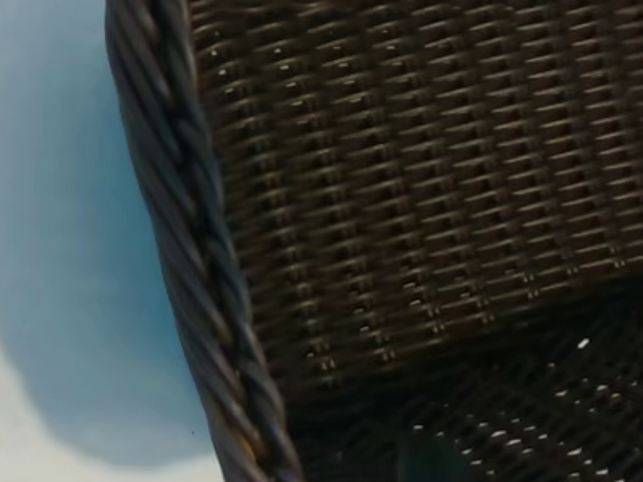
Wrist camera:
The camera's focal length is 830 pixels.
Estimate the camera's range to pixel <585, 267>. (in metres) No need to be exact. 0.24 m
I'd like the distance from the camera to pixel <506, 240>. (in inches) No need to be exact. 9 in
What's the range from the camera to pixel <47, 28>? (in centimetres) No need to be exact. 19 cm
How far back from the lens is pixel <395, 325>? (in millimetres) 212 mm
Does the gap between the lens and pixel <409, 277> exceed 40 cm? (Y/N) N
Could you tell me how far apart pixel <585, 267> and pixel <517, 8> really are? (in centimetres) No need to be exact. 7 cm
